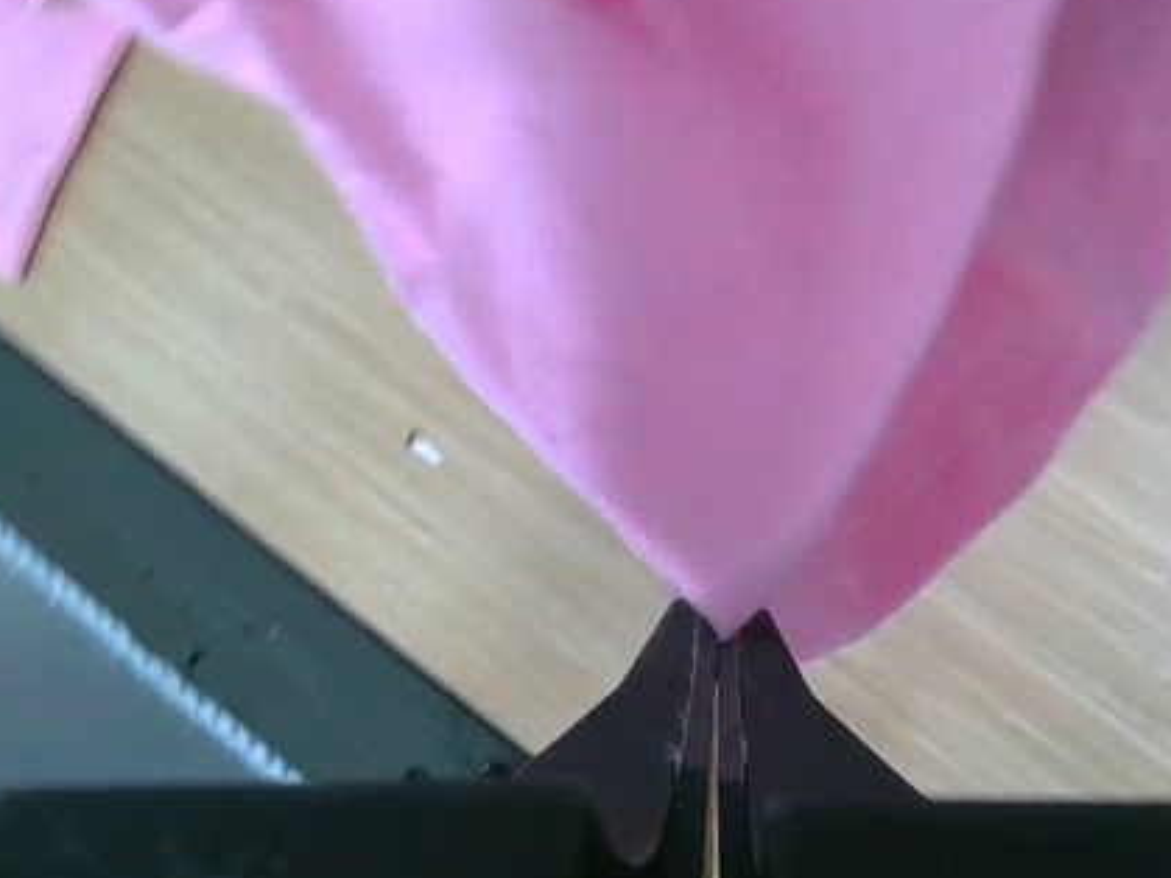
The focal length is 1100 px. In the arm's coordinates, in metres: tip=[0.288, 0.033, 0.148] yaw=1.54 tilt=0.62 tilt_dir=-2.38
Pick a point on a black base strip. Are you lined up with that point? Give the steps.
Black base strip: pixel (93, 468)
Spot straight below the gripper: (962, 373)
Offset right in the image ≈ -0.379 m
Offset up in the image ≈ -0.116 m
Image right, in the arm's axes = (cos(yaw), sin(yaw)) = (cos(1.54), sin(1.54)) = (0.031, 1.000)
Image up, in the arm's axes = (-sin(yaw), cos(yaw)) = (-1.000, 0.031)
Move = offset right × image right + offset up × image up = -0.379 × (0.031, 1.000) + (-0.116) × (-1.000, 0.031) = (0.104, -0.383) m
New position = tip + move = (0.288, 0.033) + (0.104, -0.383) = (0.392, -0.350) m
Distance to move = √(0.104² + (-0.383)²) = 0.397 m
Lined up (within 0.02 m)? 0.397 ≥ 0.02, so no
